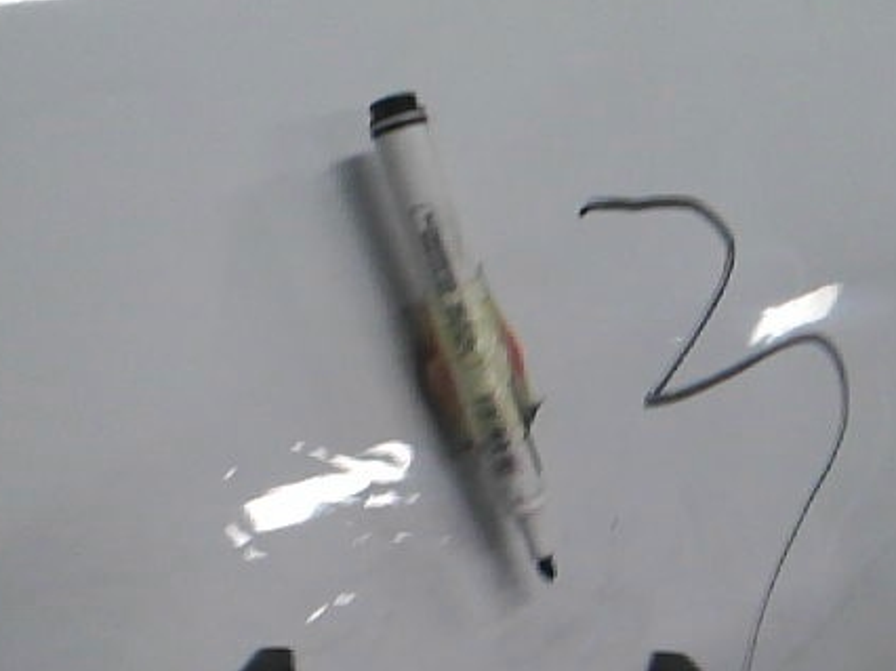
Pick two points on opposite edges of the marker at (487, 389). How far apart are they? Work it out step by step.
True span ≈ 13.5 cm
Opposite edges: (402, 92), (541, 576)
Apparent span = √((541 - 402)² + (576 - 92)²) = 504 px
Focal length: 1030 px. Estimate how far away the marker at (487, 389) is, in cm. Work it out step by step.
Depth = focal length · true span / apparent span = 1030 · 13.5 / 504 = 27.6 cm
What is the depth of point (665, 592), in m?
0.32
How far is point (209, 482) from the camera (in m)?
0.26
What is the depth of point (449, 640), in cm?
28.7
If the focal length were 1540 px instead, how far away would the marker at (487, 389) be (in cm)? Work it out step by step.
Depth = focal length · true span / apparent span = 1540 · 13.5 / 504 = 41.2 cm
